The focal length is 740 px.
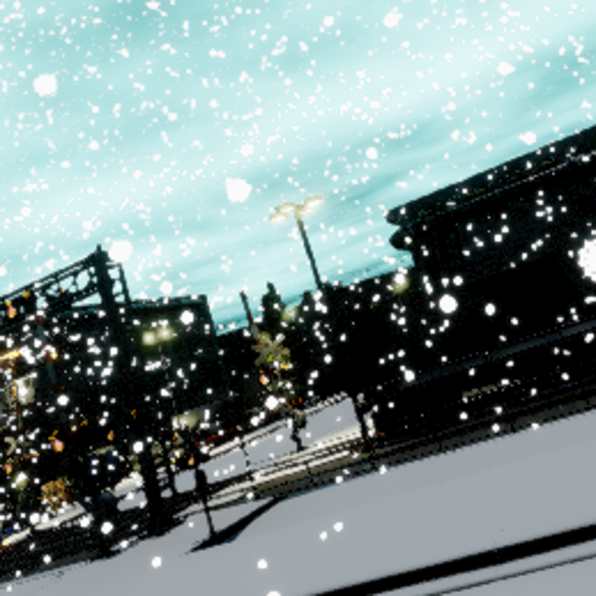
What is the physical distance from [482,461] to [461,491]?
3.52 meters

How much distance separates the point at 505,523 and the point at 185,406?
66.5 meters

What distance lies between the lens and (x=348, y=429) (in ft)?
123

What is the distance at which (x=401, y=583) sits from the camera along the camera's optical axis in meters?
11.1

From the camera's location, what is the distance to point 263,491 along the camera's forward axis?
81.2ft

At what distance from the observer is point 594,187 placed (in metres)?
39.4

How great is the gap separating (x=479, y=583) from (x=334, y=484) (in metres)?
12.5

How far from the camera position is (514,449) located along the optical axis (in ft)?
58.8

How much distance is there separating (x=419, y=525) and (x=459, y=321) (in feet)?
43.8

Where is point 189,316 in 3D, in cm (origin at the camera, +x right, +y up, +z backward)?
(-121, -12, -886)

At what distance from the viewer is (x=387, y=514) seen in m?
15.2

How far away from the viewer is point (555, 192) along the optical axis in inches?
1603

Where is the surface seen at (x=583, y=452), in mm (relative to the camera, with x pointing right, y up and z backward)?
(5374, -2733, -14210)

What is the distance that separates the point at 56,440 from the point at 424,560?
52.1 ft

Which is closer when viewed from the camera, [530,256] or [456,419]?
[456,419]

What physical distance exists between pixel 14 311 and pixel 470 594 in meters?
20.2

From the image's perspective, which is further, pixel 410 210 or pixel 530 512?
pixel 410 210

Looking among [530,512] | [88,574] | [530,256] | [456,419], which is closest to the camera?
[530,512]

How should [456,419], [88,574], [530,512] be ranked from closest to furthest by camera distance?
[530,512] < [88,574] < [456,419]

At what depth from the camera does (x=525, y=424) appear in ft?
64.4

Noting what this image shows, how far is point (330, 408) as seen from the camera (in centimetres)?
6931

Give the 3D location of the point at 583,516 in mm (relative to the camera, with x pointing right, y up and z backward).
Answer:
(3847, -2791, -10330)
